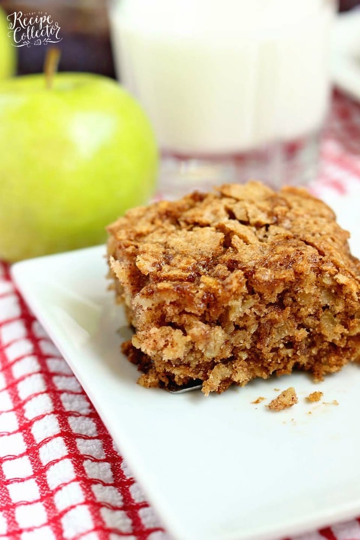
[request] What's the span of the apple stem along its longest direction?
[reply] 0.016 meters
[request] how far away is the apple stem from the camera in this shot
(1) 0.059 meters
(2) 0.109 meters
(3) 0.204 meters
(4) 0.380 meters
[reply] (4)
